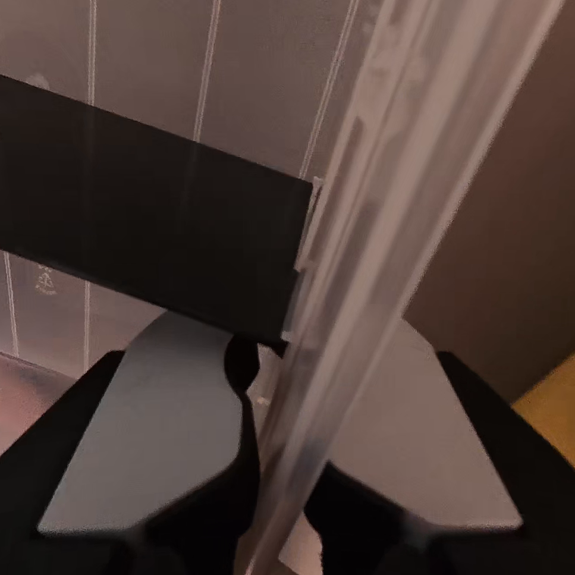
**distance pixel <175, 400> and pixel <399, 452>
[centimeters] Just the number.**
3.9

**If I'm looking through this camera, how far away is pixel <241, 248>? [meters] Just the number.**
0.111

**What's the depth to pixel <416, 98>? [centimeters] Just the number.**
4.8

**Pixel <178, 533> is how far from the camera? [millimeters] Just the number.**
66

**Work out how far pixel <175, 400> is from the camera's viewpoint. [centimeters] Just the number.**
8.4

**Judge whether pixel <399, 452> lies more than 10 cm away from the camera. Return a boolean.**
false

